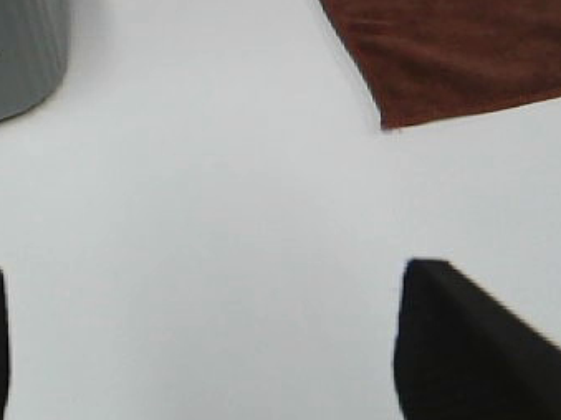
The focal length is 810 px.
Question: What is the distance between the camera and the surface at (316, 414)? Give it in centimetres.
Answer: Approx. 37 cm.

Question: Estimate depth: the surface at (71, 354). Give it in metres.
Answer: Approx. 0.38 m.

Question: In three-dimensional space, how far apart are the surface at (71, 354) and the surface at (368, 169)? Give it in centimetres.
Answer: Approx. 18 cm.

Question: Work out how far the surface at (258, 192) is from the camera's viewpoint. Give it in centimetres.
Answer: Approx. 43 cm.

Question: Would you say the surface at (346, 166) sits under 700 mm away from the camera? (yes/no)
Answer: Yes.

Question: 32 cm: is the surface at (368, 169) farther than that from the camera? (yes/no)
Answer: Yes.

